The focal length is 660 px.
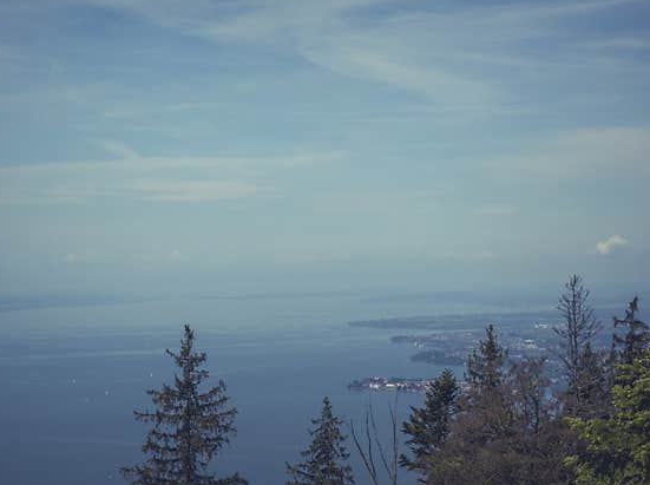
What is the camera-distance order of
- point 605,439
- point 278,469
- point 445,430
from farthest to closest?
point 278,469, point 445,430, point 605,439

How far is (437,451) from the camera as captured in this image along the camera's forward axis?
28.7 meters

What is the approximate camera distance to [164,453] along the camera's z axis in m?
22.0

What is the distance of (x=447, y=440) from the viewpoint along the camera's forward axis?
27340 mm

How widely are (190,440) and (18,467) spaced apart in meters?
65.8

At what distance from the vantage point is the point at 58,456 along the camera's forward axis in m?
77.4

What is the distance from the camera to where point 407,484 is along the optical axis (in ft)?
244

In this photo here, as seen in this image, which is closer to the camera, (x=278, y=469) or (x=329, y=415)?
(x=329, y=415)

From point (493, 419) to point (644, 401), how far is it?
1008 cm

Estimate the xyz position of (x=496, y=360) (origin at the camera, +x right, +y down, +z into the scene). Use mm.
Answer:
(8155, 5660, 32127)

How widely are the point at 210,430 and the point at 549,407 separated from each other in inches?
495

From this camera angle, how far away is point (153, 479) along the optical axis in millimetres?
21284

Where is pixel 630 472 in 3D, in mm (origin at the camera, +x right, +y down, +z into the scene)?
(6829, 5159, 15204)

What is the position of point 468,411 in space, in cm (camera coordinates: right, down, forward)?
(584, 688, 2736)

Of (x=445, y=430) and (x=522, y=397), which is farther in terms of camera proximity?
(x=445, y=430)

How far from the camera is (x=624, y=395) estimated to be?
15597mm

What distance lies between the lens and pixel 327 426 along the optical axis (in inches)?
1033

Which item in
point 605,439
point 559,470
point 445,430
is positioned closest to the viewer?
point 605,439

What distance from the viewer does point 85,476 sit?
70.9 metres

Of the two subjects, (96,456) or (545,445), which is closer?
(545,445)

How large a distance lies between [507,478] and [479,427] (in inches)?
92.5

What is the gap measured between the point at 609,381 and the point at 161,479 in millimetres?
18133

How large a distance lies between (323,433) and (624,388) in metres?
13.7
